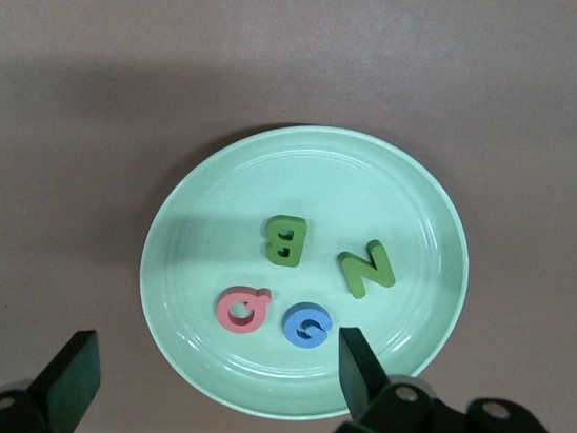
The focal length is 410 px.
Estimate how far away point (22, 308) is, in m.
0.279
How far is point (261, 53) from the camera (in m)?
0.233
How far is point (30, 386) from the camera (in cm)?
11.4
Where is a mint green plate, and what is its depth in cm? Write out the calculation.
Pixel: (359, 191)
Opposite edges: (160, 347), (446, 194)
Span in pixels = √((446 − 160)² + (347 − 194)²) = 324 px
Real span ≈ 19.4 cm
Distance = focal length × real span / span in pixels = 410 × 19.4 / 324 = 24.5 cm
